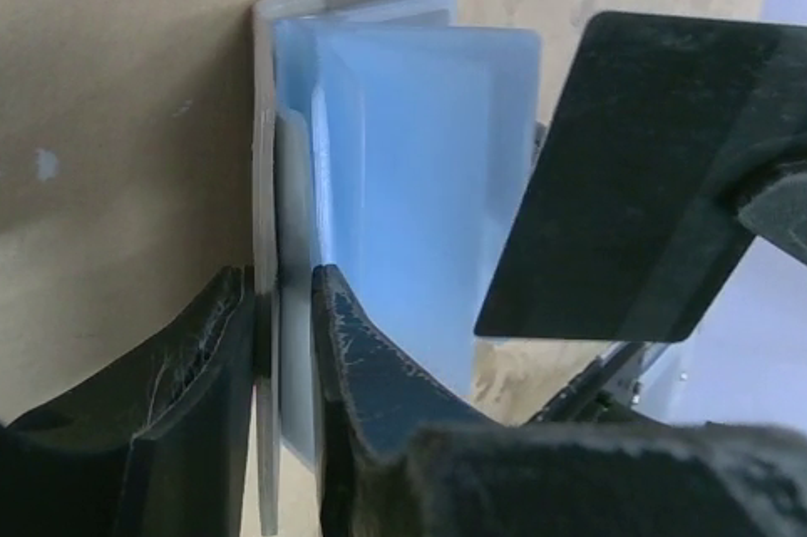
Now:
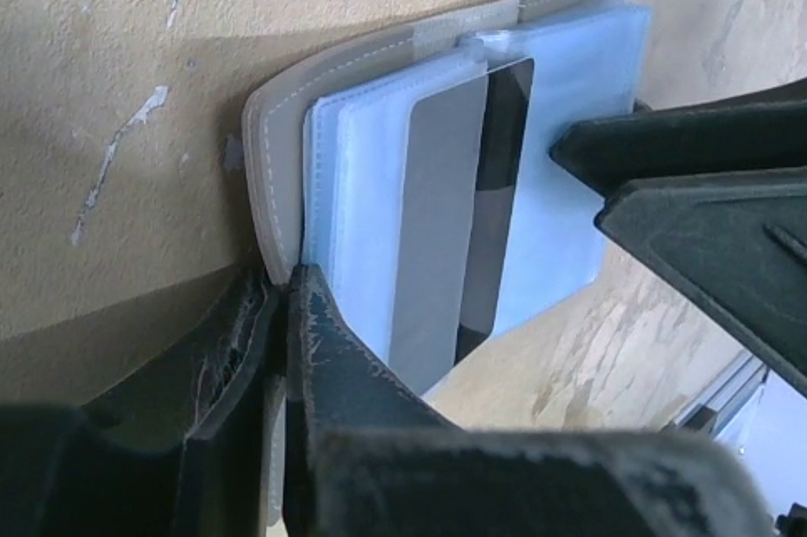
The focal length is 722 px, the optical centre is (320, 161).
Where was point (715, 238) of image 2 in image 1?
moved
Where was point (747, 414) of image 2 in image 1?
[687, 342]
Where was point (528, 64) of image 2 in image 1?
hidden
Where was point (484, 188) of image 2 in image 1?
hidden
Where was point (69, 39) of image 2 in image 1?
out of view
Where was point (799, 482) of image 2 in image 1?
[738, 401]
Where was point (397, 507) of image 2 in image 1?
on the gripper
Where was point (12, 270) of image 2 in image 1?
out of view
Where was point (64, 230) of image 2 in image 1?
out of view
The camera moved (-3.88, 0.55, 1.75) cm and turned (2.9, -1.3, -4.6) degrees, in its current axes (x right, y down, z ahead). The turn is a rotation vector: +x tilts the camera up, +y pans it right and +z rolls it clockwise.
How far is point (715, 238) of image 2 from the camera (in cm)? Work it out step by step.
Same point in image 1: it moved, so can't triangulate
Estimated depth ≈ 16.2 cm
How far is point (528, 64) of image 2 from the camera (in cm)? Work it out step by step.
Same point in image 1: hidden, so can't triangulate
Estimated depth ≈ 17.7 cm
